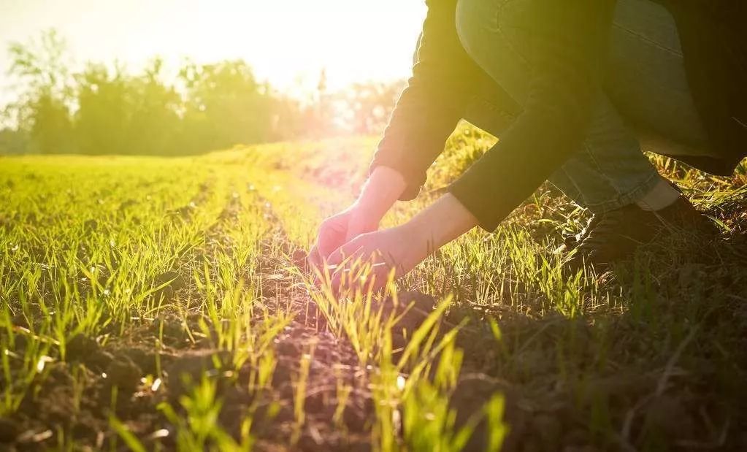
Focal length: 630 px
1. Find the depth of the dark shoe.
A. 35.4 centimetres
B. 179.3 centimetres
C. 104.4 centimetres
D. 60.7 centimetres
C
